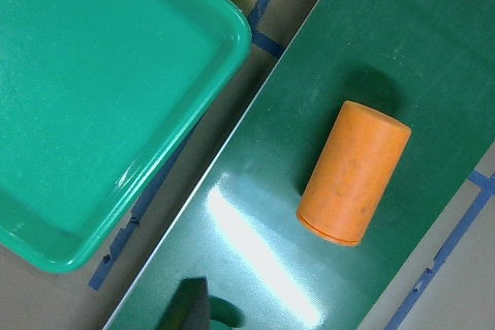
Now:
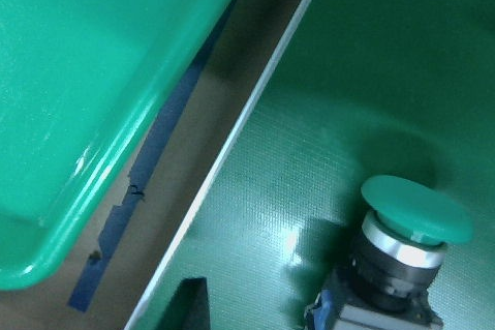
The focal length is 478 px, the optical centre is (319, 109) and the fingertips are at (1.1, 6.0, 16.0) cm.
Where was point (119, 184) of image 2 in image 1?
[126, 216]
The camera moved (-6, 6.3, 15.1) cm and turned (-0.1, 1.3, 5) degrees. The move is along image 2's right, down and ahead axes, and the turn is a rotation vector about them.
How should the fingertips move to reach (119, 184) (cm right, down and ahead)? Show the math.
Same point in image 1: (126, 216)
Lens distortion: small
With the camera's turn undone = (126, 216) rotated by (0.1, -1.3, -5) degrees = (124, 233)
Shift in y = 233 - 184 = 49 px
Pixels from centre = 233 - 109 = 124 px
Depth = (focal length * move down - pixels from centre * move ahead) / shift = (478 * 6.3 - 124 * 15.1) / 49 = (3011.4 - 1872.4) / 49 = 1139 / 49 = 23.2 cm
Right of the camera = (x - centre x) * depth / focal length = (119 - 319) * 23.2 / 478 = -9.7 cm
Down from the camera = (y - centre y) * depth / focal length = (184 - 109) * 23.2 / 478 = 3.6 cm
From the fingertips = (right, down, depth) - fingertips = (-9.7, 3.6, 23.2) - (1.1, 6.0, 16.0) = (-10.8, -2.4, 7.2) cm
If I closed now, would that point be between the fingertips? no
